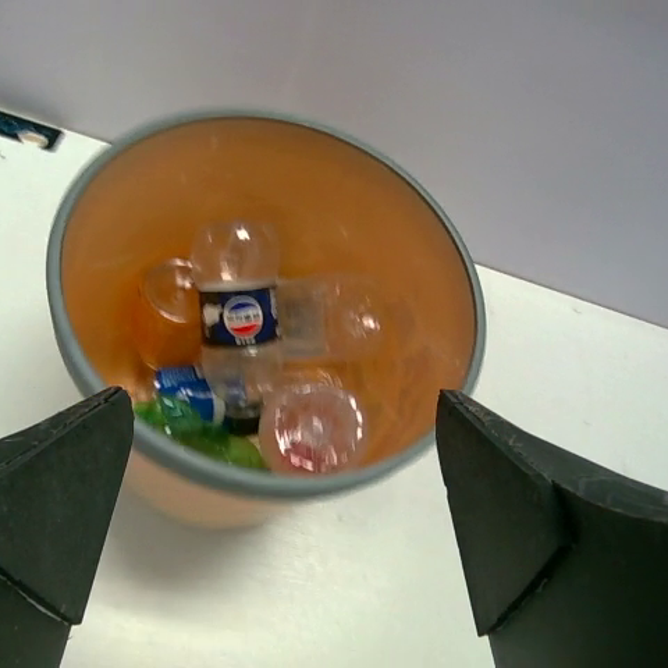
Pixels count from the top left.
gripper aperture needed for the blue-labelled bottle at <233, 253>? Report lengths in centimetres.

5 cm

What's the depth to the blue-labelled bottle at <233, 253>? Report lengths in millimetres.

376 mm

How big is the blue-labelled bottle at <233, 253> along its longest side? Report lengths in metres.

0.15 m

